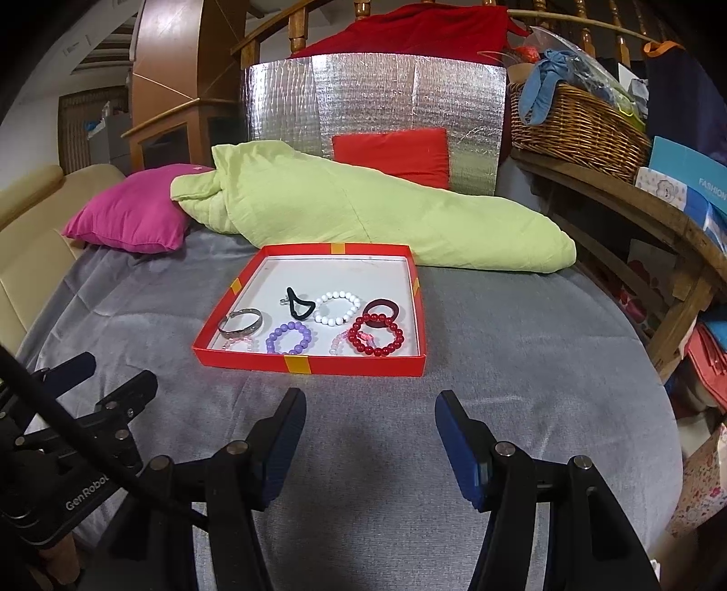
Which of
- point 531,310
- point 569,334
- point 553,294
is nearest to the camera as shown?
point 569,334

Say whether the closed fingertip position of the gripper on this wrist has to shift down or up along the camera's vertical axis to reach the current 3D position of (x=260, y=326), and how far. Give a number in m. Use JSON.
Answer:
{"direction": "up", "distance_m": 0.029}

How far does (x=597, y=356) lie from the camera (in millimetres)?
301

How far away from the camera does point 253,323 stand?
330 mm

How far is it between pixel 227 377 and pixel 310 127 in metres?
0.982

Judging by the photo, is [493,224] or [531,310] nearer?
[531,310]

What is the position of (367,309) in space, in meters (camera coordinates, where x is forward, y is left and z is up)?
(0.363, 0.002, 0.014)

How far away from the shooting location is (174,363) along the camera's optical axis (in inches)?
11.48

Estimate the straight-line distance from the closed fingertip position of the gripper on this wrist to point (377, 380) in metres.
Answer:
0.154

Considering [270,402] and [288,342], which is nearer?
[270,402]

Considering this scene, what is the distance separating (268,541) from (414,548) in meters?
0.111

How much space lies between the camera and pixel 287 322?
352mm

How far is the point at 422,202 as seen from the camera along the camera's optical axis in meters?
0.471

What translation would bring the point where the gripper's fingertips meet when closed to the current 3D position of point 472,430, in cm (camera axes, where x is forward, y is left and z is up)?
(-4.4, -3.4, -0.1)

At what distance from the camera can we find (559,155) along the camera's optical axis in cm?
49.5

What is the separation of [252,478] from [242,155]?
2.135 ft

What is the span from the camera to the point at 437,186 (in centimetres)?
84.8

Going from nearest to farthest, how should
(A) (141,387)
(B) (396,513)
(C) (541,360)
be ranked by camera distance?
(A) (141,387) → (B) (396,513) → (C) (541,360)

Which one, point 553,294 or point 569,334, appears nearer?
point 569,334

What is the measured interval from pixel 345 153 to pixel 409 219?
1.987 feet

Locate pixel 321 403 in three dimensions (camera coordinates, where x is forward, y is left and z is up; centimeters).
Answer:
(25.8, 4.5, -8.0)

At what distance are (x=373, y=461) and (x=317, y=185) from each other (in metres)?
0.450

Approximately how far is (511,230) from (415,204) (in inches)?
7.18

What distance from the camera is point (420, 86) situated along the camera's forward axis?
0.719 metres

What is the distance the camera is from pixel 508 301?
15.81 inches

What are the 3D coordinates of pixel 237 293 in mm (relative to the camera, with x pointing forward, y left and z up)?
(391, 199, 41)

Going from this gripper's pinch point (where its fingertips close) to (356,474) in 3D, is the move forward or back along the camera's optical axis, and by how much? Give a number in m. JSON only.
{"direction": "forward", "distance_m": 0.074}
